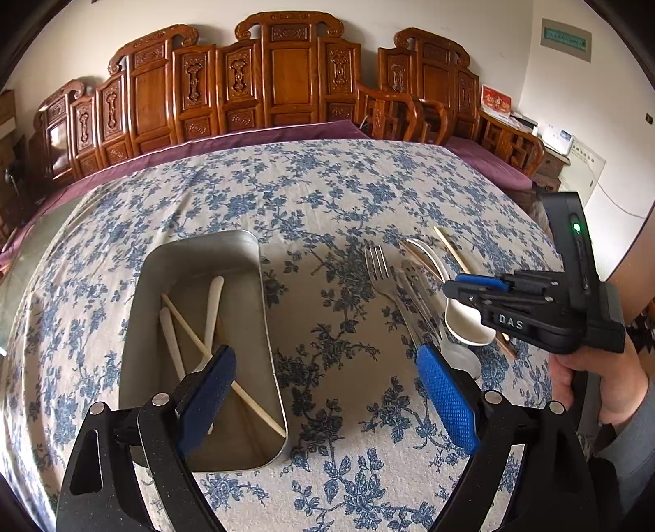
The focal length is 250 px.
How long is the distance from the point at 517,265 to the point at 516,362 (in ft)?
0.577

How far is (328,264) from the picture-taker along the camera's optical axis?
287 mm

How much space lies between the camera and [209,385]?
80 millimetres

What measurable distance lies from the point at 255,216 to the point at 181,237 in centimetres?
11.2

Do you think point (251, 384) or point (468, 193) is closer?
point (251, 384)

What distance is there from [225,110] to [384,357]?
1.235 metres

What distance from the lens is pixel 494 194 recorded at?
478 mm

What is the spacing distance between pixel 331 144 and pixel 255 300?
18.68 inches

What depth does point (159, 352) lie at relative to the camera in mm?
191

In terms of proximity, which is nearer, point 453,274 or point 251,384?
point 251,384

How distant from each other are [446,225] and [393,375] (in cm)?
26.3

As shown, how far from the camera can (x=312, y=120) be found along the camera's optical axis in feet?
3.592

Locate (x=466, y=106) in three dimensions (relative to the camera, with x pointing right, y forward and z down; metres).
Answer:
(0.850, 1.156, -0.998)

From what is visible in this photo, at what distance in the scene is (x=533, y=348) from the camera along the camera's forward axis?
21.3 centimetres

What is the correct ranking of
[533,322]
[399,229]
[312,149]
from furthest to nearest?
1. [312,149]
2. [399,229]
3. [533,322]

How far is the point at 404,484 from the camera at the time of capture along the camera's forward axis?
0.432ft

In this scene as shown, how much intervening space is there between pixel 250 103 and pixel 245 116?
2.71 inches

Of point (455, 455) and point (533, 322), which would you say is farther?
point (455, 455)

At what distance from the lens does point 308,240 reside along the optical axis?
0.315 meters

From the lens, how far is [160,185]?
0.427 m

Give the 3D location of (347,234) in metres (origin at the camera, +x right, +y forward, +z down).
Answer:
(0.026, 0.327, -0.041)

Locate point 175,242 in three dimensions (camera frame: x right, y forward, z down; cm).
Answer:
(-15.6, 22.6, -2.6)

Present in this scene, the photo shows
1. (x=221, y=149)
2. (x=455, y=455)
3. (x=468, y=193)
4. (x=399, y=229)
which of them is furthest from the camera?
(x=221, y=149)
